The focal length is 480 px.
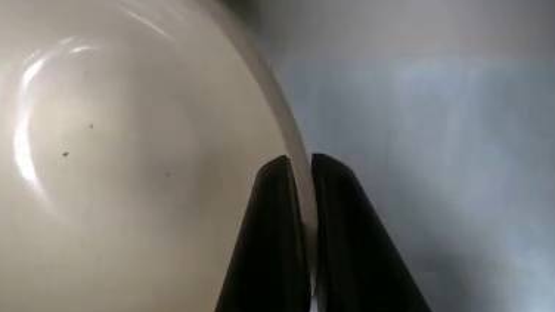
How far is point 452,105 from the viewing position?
670 mm

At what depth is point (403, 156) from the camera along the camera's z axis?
684 millimetres

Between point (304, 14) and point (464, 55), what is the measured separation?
0.731 ft

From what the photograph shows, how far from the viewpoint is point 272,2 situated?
69.3 cm

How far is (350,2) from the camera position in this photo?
668mm

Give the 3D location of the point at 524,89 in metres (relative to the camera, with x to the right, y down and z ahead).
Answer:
(0.327, -0.087, 0.649)

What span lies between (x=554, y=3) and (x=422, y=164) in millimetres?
246

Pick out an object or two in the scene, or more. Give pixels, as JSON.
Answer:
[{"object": "bowl", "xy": [34, 170]}]

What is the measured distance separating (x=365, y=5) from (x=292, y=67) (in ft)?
0.437

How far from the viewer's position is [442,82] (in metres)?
0.675

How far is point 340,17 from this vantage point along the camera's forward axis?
2.233ft

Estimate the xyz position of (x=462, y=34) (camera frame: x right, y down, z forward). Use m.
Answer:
(0.237, -0.155, 0.631)

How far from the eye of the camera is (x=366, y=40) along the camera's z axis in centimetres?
69.0

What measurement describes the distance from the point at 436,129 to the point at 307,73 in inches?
7.86

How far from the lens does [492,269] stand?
649mm
